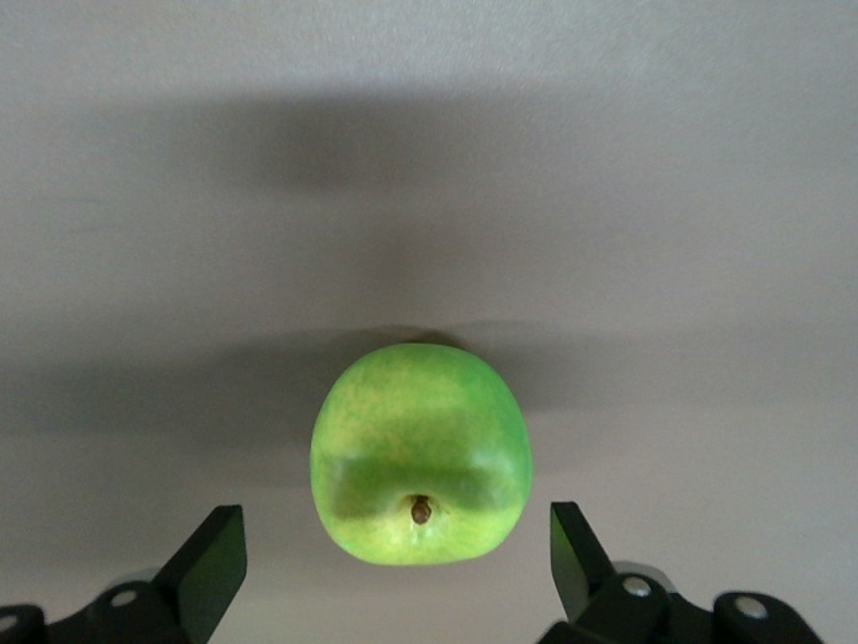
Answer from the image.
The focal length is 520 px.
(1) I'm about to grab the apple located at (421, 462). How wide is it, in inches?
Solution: About 3.1 in.
